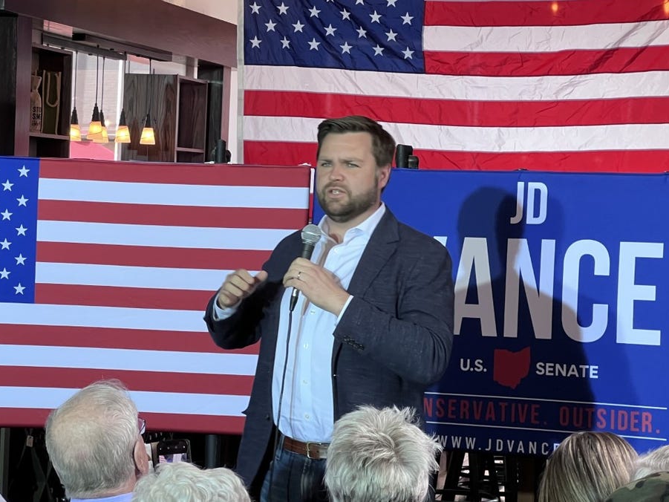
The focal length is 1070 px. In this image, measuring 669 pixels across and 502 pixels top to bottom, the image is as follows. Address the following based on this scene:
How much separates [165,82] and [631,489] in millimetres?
10482

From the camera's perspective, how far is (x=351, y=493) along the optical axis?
204 centimetres

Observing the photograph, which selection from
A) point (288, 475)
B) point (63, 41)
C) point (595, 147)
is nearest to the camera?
point (288, 475)

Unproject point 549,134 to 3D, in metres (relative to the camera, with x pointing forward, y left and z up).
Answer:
(5.58, -1.12, 0.61)

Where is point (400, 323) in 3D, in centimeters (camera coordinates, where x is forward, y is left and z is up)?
(262, -16, -18)

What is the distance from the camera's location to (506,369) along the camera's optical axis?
150 inches

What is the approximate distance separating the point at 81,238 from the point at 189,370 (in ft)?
2.14

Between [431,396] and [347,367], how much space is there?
3.87 ft

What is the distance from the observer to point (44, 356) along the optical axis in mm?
4030

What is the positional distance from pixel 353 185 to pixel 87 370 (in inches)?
67.4

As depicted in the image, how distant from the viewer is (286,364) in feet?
9.22

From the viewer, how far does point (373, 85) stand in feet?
19.1

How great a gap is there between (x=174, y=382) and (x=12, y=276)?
74 cm

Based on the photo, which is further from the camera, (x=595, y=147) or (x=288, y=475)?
(x=595, y=147)

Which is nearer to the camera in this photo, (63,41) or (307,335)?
(307,335)

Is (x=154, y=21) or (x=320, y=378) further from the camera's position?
(x=154, y=21)

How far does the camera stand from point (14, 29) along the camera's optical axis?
8101 mm

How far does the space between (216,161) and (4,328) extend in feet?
3.66

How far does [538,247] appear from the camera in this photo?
382cm

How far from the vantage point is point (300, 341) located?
2.80 meters

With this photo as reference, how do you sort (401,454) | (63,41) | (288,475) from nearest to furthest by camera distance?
(401,454) < (288,475) < (63,41)

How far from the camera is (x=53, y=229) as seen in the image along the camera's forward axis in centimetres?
406

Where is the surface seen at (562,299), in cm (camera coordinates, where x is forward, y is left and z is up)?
(380, -81, -17)
